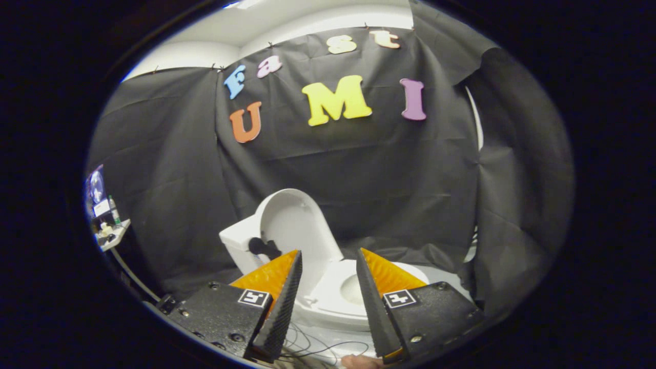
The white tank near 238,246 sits 13.7 in from the camera.
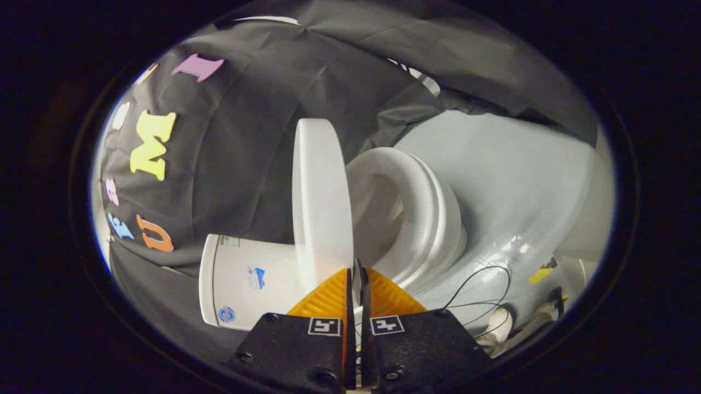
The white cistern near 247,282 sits 14.4 in from the camera.
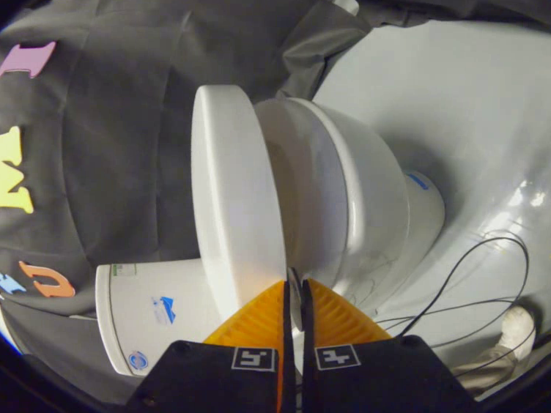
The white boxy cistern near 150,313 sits 16.3 in from the camera.
